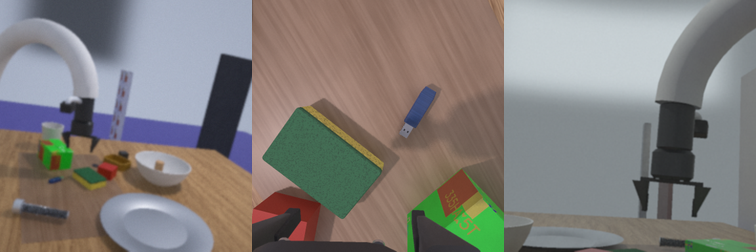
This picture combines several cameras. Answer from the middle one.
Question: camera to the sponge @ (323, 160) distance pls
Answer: 7.7 inches.

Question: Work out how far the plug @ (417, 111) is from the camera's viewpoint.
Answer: 7.7 inches.

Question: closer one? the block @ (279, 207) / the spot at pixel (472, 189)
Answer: The spot at pixel (472, 189).

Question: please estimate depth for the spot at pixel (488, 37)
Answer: 7.4 inches.

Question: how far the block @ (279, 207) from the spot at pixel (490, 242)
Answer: 7.0 inches.

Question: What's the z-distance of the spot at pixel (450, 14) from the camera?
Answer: 7.4 inches.

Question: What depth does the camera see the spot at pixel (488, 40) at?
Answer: 7.4 inches.

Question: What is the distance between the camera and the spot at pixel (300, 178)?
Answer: 7.9 inches.

